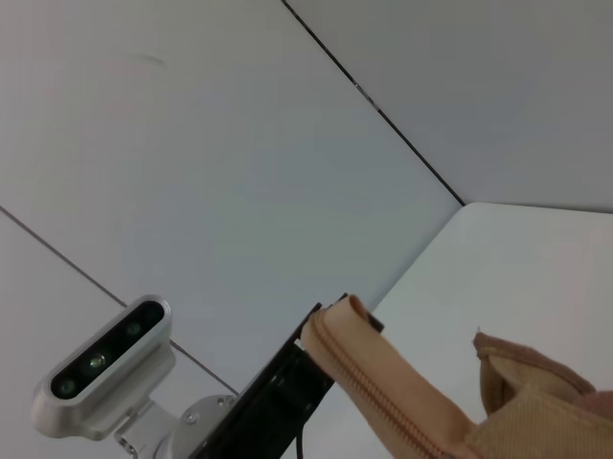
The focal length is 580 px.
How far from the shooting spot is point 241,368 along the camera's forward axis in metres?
0.757

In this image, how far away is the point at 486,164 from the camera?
2.257 feet

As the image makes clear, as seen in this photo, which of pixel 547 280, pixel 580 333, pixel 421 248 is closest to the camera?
pixel 580 333

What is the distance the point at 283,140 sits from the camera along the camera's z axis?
74.0cm

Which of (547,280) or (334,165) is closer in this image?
(547,280)

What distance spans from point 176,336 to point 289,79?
352 millimetres

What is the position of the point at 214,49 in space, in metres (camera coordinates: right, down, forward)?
(-0.118, -0.218, 0.698)

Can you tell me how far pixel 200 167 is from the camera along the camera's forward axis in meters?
0.709

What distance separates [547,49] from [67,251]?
21.19 inches

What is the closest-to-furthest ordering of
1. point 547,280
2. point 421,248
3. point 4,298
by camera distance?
point 547,280 < point 4,298 < point 421,248

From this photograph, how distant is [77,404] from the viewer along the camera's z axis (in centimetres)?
27.7

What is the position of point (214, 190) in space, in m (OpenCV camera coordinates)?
(-0.123, -0.050, 0.718)

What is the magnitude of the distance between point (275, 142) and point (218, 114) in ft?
0.258

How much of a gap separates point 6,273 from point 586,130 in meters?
0.613

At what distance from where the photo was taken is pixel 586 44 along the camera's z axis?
0.433 meters

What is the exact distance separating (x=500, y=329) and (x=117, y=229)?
44.1cm

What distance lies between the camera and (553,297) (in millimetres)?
554

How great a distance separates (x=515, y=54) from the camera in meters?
0.499

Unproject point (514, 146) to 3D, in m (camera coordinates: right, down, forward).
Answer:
(0.212, -0.089, 0.614)

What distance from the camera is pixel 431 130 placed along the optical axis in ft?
2.359

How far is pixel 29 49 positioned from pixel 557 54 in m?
0.532

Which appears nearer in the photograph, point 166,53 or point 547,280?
point 547,280
